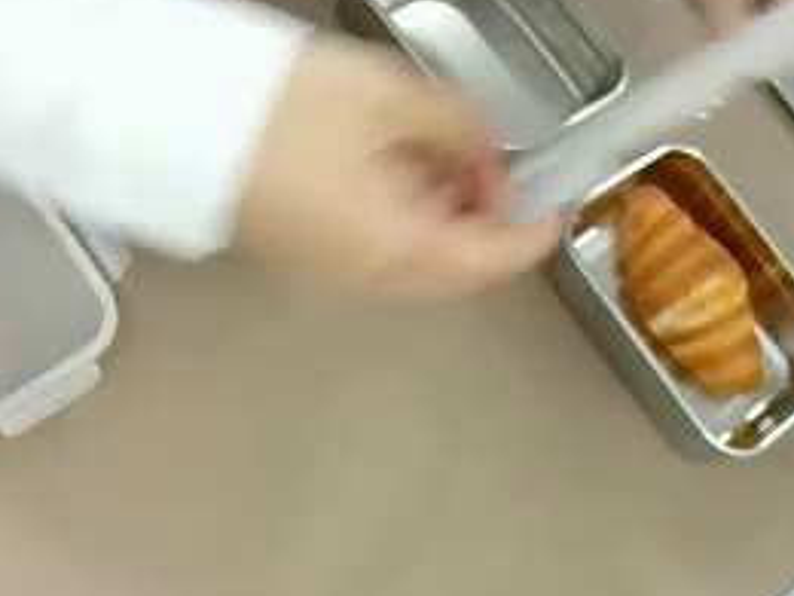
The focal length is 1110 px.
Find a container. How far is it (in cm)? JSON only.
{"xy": [700, 420], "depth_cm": 63.0}
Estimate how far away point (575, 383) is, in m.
0.675
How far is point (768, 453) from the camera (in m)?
0.692
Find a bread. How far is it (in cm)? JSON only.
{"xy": [685, 288], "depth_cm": 66.1}
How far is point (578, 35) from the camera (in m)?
0.695
